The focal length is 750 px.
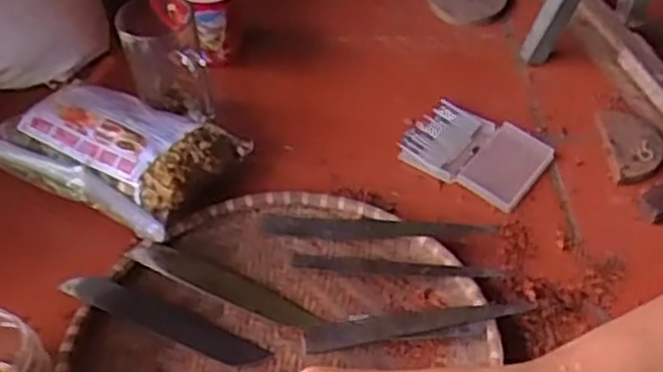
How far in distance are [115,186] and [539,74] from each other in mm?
483

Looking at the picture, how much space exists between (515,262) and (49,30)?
1.837 ft

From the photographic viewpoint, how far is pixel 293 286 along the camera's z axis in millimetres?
656

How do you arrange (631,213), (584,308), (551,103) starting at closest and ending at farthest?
(584,308)
(631,213)
(551,103)

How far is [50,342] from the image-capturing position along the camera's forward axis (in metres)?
0.627

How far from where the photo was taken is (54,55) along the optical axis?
856 millimetres

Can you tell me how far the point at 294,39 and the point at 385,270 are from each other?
0.356m

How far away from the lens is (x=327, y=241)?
693mm

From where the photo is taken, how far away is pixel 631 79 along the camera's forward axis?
32.73 inches

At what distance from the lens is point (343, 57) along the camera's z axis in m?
0.886

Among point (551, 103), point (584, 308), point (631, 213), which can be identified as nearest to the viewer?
point (584, 308)

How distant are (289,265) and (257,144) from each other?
15.1 centimetres

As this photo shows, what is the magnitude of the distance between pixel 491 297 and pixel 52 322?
0.372m

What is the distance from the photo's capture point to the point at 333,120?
82.0 cm

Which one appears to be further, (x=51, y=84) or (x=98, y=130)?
(x=51, y=84)

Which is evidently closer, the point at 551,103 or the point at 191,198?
the point at 191,198

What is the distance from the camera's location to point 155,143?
2.287ft

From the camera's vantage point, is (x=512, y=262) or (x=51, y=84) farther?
(x=51, y=84)

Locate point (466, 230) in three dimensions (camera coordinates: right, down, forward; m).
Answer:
(0.123, 0.041, 0.681)

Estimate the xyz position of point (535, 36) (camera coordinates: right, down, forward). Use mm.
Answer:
(227, -166, 840)

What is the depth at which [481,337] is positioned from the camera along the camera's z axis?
1.977 feet

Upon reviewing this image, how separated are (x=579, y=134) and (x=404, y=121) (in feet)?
0.601

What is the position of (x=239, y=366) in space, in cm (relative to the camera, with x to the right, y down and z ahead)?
(-7.5, 14.7, 60.8)
